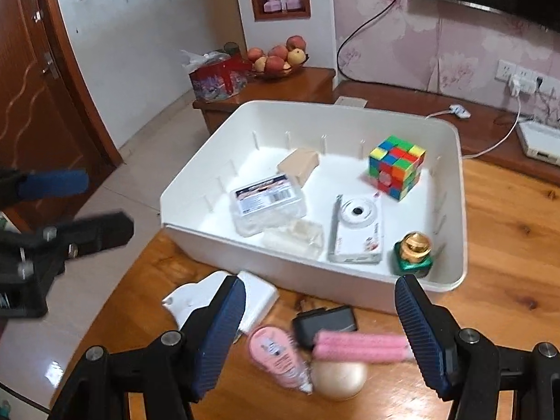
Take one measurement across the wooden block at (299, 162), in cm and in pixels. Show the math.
Real size ≈ 4.2 cm
Endpoints: (288, 155), (312, 171)
Apparent size = √((312 - 288)² + (171 - 155)²) = 29 px
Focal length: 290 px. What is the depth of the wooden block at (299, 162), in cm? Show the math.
Distance from the camera = focal length × real size / apparent size = 290 × 4.2 / 29 = 42.0 cm
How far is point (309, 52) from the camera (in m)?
1.141
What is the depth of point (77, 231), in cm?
9.1
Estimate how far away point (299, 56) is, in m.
1.029
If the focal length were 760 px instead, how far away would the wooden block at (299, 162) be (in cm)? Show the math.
Distance from the camera = focal length × real size / apparent size = 760 × 4.2 / 29 = 110.1 cm
